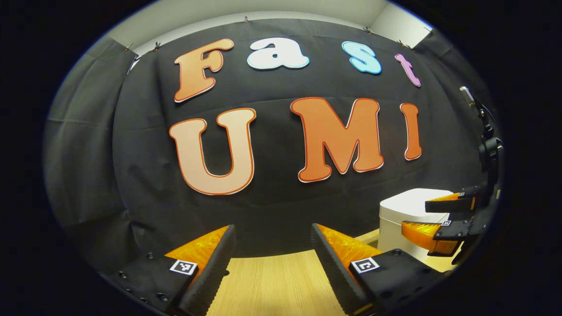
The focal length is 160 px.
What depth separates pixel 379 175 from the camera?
54.5cm

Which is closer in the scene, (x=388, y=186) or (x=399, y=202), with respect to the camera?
(x=399, y=202)

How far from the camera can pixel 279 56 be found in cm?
49.1

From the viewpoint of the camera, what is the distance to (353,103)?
1.713ft

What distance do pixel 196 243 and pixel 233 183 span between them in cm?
41.0

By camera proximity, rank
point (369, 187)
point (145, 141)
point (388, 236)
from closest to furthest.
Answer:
point (388, 236), point (145, 141), point (369, 187)

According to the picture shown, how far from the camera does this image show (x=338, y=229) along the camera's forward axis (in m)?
0.544

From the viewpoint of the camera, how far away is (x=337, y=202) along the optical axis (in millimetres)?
535

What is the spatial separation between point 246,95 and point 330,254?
536mm

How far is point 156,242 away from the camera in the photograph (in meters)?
0.353

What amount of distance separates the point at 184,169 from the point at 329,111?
0.562 metres

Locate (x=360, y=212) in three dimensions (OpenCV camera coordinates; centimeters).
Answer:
(33.8, 25.1, 54.8)

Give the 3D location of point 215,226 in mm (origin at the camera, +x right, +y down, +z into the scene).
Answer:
(-242, 294, 489)

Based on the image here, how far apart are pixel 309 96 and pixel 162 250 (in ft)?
2.888

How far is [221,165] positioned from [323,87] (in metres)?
0.486

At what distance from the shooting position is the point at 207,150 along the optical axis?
18.85 inches

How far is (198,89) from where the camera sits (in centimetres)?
46.9

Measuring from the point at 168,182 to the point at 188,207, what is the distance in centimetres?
13.1

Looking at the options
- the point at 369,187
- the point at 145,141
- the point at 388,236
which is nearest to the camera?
the point at 388,236

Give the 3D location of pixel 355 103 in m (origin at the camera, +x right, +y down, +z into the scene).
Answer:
(0.294, -0.241, 0.523)

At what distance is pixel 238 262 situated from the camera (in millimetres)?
510

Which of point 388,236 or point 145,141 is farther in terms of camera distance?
point 145,141
